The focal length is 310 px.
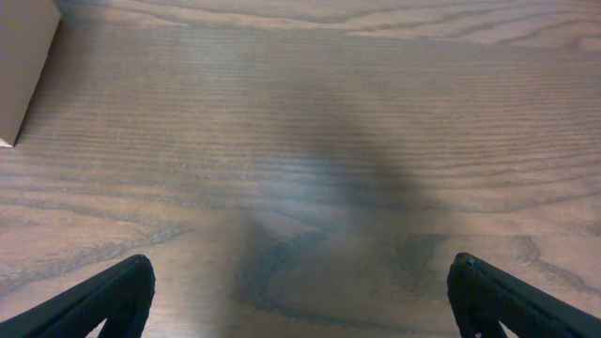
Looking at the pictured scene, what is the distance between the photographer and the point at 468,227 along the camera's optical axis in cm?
19.4

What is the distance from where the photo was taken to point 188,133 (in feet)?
0.697

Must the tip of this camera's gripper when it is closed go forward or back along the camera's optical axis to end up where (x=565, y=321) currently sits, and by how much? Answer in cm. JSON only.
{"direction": "back", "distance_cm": 3.8}

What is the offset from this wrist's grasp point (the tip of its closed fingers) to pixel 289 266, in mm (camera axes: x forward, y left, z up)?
(81, 4, -22)

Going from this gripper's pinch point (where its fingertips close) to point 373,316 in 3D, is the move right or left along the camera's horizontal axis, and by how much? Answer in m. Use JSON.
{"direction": "right", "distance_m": 0.042}

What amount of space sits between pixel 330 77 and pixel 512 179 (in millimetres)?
153

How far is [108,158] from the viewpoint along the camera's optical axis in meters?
0.199

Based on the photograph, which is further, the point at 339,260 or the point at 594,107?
the point at 594,107

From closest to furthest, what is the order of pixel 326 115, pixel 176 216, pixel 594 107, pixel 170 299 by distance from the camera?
1. pixel 170 299
2. pixel 176 216
3. pixel 326 115
4. pixel 594 107

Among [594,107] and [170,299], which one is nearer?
[170,299]

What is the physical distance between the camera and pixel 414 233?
0.622 ft

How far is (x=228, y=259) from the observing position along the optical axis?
0.574ft

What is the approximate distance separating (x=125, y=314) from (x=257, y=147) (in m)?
0.140

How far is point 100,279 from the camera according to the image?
7.5cm

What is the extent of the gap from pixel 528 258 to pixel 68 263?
0.271m

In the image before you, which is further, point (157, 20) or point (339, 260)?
point (157, 20)

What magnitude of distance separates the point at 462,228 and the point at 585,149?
130mm

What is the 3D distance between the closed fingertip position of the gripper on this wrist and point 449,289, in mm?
49

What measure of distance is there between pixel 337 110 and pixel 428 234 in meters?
0.108

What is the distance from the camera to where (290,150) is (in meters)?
0.211

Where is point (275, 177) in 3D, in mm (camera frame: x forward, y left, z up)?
(201, 15, -7)

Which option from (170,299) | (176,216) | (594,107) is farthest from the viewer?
(594,107)

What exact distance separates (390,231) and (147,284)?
14.1cm

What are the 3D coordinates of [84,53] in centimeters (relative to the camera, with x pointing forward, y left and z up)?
(24.1, 17.0, 9.2)

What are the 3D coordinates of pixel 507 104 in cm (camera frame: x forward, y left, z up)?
(24.5, -17.1, 5.1)

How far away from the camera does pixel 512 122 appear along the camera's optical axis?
0.237 metres

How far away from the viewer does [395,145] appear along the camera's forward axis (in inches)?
8.62
